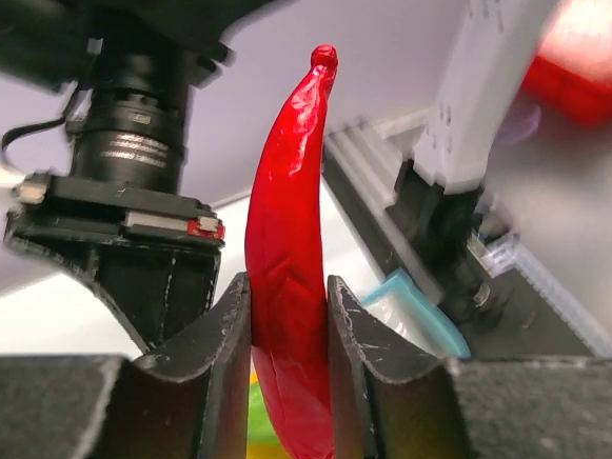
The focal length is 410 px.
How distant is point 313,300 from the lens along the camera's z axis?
0.121 m

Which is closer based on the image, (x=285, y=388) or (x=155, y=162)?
(x=285, y=388)

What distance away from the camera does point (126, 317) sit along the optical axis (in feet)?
0.683

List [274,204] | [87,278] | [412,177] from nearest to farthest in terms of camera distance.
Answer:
[274,204], [87,278], [412,177]

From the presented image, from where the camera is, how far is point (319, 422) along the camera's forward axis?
0.135 metres

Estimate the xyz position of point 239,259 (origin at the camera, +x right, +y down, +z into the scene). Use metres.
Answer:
(-0.098, 0.044, 0.605)

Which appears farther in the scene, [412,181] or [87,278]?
[412,181]

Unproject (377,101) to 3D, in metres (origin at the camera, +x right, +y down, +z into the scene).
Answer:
(0.126, -0.225, 0.731)

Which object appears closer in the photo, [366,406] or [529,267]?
[366,406]

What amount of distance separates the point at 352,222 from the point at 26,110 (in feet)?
1.548

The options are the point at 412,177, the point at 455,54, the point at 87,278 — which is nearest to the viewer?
the point at 87,278

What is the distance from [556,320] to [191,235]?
0.426 metres

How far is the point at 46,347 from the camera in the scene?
22.58 inches

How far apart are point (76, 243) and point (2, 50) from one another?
0.096 m

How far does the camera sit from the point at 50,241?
0.192 metres

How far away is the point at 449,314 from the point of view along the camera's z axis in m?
0.488

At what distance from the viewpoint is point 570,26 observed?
0.637m

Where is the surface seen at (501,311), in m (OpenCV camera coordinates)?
(0.226, 0.094, 0.474)

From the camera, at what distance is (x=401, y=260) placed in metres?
0.554

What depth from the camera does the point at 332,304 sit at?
11.6 centimetres

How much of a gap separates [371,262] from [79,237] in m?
0.418

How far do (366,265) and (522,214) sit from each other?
22.0 centimetres

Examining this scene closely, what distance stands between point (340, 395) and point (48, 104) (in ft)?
1.996
